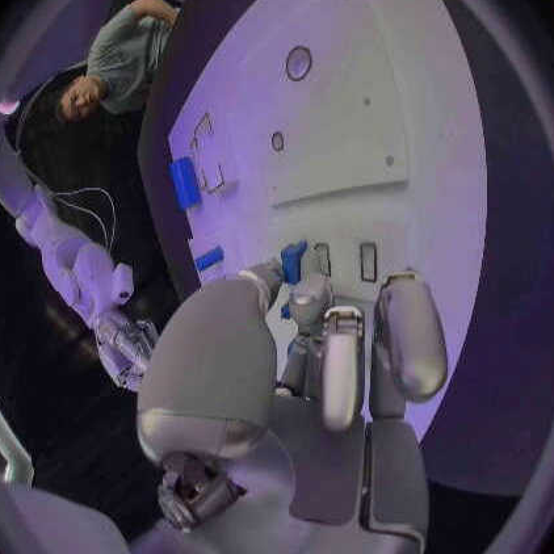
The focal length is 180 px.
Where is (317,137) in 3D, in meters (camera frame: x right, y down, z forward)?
(0.028, -0.078, 0.108)

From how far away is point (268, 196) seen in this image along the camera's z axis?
0.511ft

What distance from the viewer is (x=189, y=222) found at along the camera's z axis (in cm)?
27.8

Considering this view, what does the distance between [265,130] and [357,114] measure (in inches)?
2.99

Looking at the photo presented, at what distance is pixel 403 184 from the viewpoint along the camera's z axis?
8.9 centimetres

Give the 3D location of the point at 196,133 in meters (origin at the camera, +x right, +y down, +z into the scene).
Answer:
(-0.092, -0.135, 0.170)

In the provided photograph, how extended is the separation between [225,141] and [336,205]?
12.3 centimetres

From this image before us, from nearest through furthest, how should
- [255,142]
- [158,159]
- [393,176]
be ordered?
[393,176] → [255,142] → [158,159]

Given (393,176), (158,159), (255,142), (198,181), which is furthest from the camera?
(158,159)

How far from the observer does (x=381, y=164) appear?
90 mm

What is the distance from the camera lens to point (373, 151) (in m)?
0.090

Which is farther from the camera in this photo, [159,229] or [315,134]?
[159,229]

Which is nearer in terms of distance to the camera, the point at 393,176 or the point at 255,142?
the point at 393,176

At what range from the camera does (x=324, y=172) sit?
0.114 meters

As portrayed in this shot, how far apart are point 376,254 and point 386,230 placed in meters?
0.015

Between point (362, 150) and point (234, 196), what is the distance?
137 millimetres

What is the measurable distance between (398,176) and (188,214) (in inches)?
11.49

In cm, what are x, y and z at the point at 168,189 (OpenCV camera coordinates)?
(-21.9, -14.6, 30.9)

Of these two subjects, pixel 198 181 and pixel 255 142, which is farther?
pixel 198 181

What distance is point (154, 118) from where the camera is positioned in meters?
0.274

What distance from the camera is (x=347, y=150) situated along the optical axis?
0.099 metres

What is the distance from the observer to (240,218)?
0.193m

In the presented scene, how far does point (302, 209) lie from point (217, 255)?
0.128 metres
